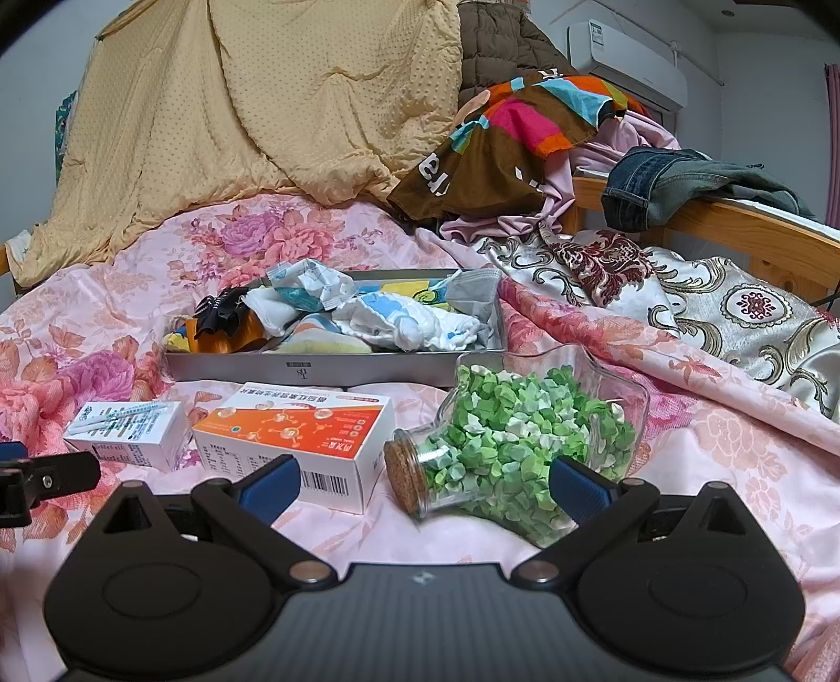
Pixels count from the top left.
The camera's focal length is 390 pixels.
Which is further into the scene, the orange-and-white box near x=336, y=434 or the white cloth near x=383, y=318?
the white cloth

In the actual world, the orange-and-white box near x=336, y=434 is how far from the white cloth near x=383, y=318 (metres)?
0.136 m

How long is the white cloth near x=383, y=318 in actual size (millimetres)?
136 mm

